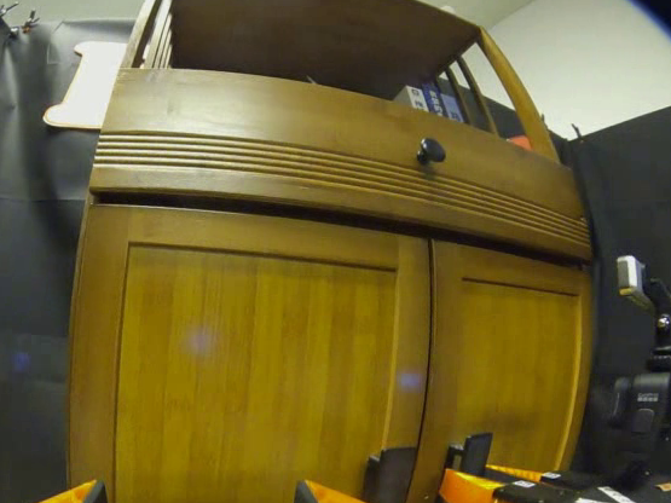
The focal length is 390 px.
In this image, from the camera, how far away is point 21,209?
535mm

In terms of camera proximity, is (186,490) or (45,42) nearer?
(186,490)

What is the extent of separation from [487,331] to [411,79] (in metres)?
0.71

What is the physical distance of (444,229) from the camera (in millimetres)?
325

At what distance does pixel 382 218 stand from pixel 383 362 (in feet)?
0.40

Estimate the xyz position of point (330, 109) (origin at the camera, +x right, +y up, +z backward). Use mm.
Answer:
(5, 143, -327)

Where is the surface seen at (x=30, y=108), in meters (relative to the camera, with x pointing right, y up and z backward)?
(-0.618, 0.407, -0.610)

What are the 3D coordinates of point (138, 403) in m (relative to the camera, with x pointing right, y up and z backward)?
(-0.120, -0.108, -0.201)

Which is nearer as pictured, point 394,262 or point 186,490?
point 186,490

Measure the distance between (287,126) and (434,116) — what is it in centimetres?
16.7

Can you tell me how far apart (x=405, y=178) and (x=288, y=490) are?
28.8 cm

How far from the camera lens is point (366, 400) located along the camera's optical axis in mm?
261

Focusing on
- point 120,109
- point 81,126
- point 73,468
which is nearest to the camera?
point 73,468

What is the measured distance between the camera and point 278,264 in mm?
263

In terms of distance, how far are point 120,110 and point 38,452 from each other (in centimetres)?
63.8

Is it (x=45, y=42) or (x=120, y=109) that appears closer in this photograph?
(x=120, y=109)

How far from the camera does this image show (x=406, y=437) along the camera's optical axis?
0.865 feet

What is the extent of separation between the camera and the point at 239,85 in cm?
30.6

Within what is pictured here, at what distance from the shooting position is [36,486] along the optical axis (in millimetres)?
396

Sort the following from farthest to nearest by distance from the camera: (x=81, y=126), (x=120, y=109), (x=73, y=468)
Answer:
(x=81, y=126), (x=120, y=109), (x=73, y=468)

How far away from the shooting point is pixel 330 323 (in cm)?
26.6

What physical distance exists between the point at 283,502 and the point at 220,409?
0.313 ft

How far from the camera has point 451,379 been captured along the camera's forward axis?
0.951 feet
